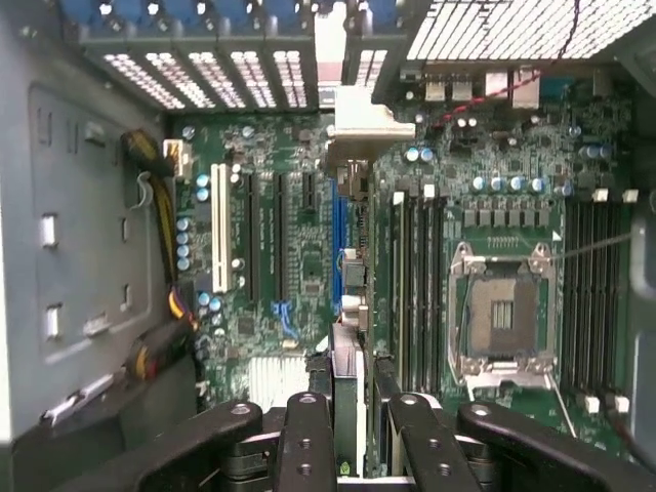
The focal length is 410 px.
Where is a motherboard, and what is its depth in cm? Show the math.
Position in the image: (465, 271)
Edge pixels: (179, 249), (626, 268)
Size in the image = √((626 − 179)² + (268 − 249)²) = 447 px
Physical size ≈ 31.6 cm
Depth = focal length × physical size ÷ size in the image = 410 × 31.6 ÷ 447 = 29.0 cm
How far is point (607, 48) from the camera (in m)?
0.230
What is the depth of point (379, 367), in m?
0.140
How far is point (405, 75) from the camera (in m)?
0.254
